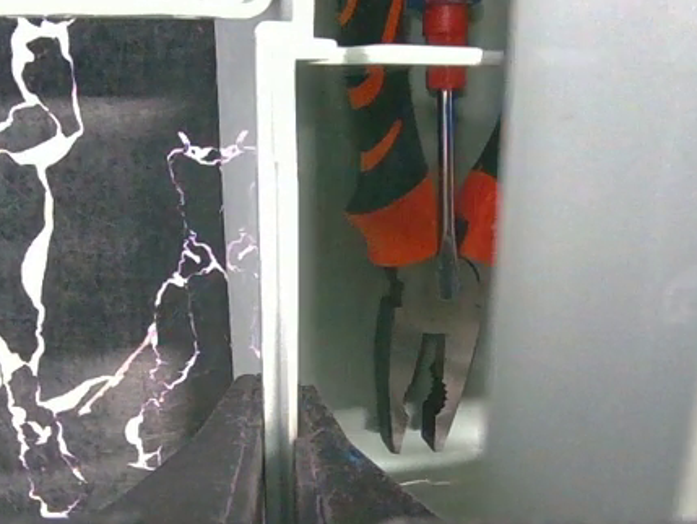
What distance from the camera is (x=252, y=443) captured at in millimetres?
108

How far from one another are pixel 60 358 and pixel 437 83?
0.14 m

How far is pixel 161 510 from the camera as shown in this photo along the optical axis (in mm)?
77

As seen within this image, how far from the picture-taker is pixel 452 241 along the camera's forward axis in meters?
0.15

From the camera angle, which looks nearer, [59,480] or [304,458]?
[304,458]

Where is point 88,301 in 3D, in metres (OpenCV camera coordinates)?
(-0.078, 0.012, 0.204)

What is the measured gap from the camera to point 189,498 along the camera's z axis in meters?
0.08

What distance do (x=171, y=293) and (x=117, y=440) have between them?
5.1 cm

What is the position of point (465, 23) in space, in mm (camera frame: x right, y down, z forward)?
(22, -44, 137)

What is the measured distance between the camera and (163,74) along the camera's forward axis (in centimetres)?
19.8

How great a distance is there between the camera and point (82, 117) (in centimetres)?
19.3

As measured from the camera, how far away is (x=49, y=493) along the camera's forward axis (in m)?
0.21

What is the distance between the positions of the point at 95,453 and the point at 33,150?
9.5cm

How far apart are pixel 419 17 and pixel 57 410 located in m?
0.15

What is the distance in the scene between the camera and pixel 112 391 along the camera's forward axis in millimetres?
212

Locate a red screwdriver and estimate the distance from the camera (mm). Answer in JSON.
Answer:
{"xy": [445, 15], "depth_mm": 136}
